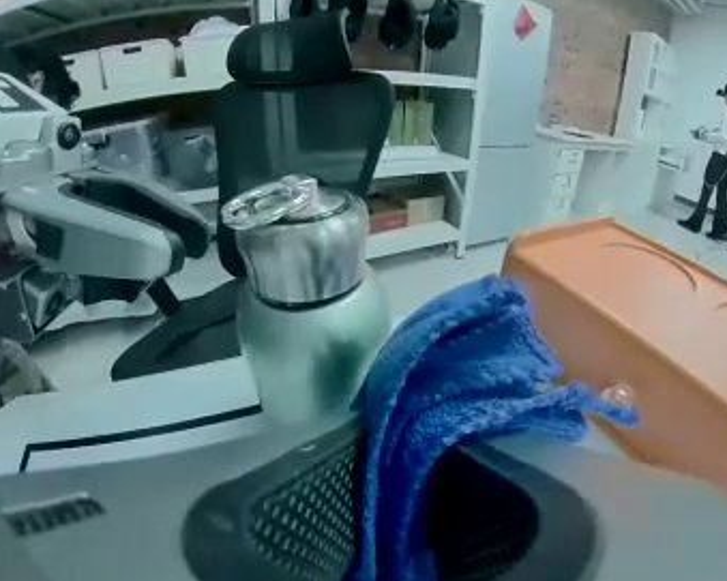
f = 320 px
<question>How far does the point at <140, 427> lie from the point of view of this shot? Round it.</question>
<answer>around 19 cm</answer>
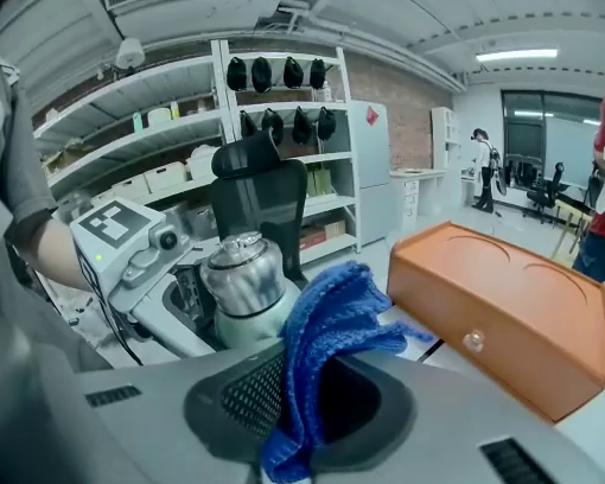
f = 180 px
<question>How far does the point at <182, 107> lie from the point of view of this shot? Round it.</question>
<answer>around 133 cm</answer>
